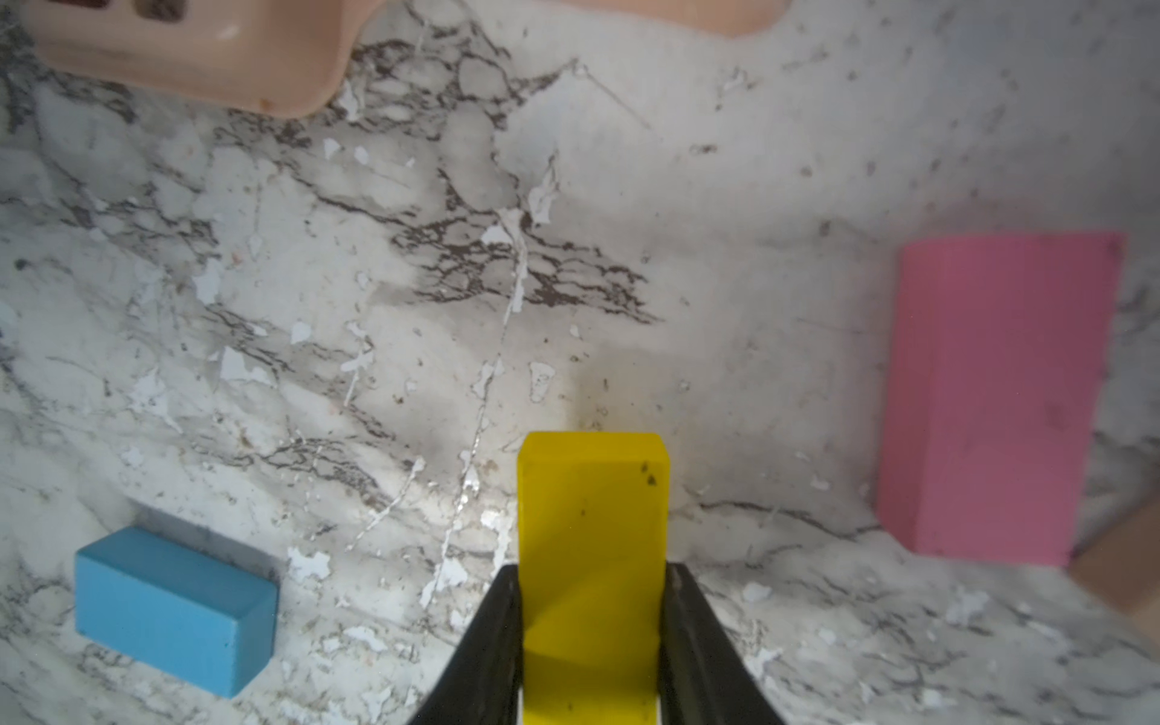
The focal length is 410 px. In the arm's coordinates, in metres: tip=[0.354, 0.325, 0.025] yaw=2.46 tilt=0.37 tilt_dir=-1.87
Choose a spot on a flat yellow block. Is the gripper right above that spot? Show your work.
Flat yellow block: pixel (593, 533)
Spot straight below the gripper: (585, 592)
Offset right in the picture ≈ 0.004 m
Offset up in the picture ≈ 0.021 m
Picture right, in the arm's axes = (cos(yaw), sin(yaw)) = (cos(2.46), sin(2.46)) = (-0.777, 0.630)
Picture up, in the arm's axes = (-sin(yaw), cos(yaw)) = (-0.630, -0.777)
Move = offset right × picture right + offset up × picture up = 0.004 × (-0.777, 0.630) + 0.021 × (-0.630, -0.777) = (-0.016, -0.014) m
Target = tip + move = (0.354, 0.325) + (-0.016, -0.014) = (0.338, 0.311) m
Distance to move = √((-0.016)² + (-0.014)²) = 0.021 m
Lined up (within 0.02 m)? 0.021 ≥ 0.02, so no
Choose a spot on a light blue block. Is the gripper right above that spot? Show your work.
Light blue block: pixel (173, 605)
Spot straight below the gripper: (585, 592)
Offset right in the picture ≈ -0.122 m
Offset up in the picture ≈ -0.021 m
Picture right, in the arm's axes = (cos(yaw), sin(yaw)) = (cos(2.46), sin(2.46)) = (-0.777, 0.630)
Picture up, in the arm's axes = (-sin(yaw), cos(yaw)) = (-0.630, -0.777)
Move = offset right × picture right + offset up × picture up = -0.122 × (-0.777, 0.630) + (-0.021) × (-0.630, -0.777) = (0.108, -0.061) m
Target = tip + move = (0.354, 0.325) + (0.108, -0.061) = (0.462, 0.264) m
Distance to move = √(0.108² + (-0.061)²) = 0.124 m
Lined up (within 0.02 m)? 0.124 ≥ 0.02, so no
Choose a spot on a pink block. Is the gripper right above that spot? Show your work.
Pink block: pixel (991, 401)
Spot straight below the gripper: (585, 592)
Offset right in the picture ≈ 0.079 m
Offset up in the picture ≈ 0.046 m
Picture right, in the arm's axes = (cos(yaw), sin(yaw)) = (cos(2.46), sin(2.46)) = (-0.777, 0.630)
Picture up, in the arm's axes = (-sin(yaw), cos(yaw)) = (-0.630, -0.777)
Move = offset right × picture right + offset up × picture up = 0.079 × (-0.777, 0.630) + 0.046 × (-0.630, -0.777) = (-0.090, 0.014) m
Target = tip + move = (0.354, 0.325) + (-0.090, 0.014) = (0.264, 0.339) m
Distance to move = √((-0.090)² + 0.014²) = 0.091 m
Lined up (within 0.02 m)? 0.091 ≥ 0.02, so no
